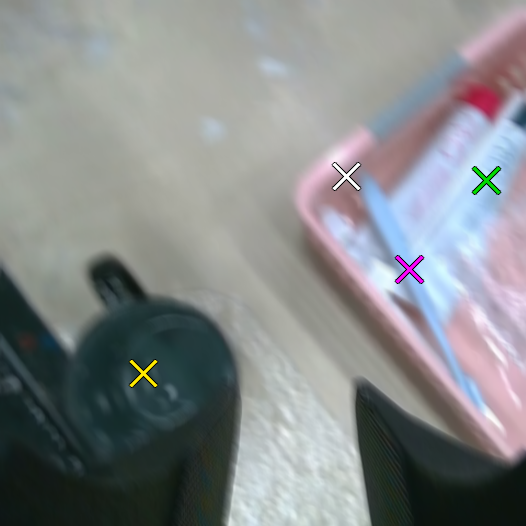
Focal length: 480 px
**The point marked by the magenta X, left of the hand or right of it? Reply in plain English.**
The answer is right.

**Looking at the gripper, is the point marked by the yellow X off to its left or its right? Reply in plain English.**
Left, judging by the image.

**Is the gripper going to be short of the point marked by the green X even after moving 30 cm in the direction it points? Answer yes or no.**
no

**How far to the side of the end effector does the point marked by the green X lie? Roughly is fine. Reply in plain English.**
That's 14 cm to the right.

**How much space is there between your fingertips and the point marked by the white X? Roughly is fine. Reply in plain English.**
It's 19 cm.

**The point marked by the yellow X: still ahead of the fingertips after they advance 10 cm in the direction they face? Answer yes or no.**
no

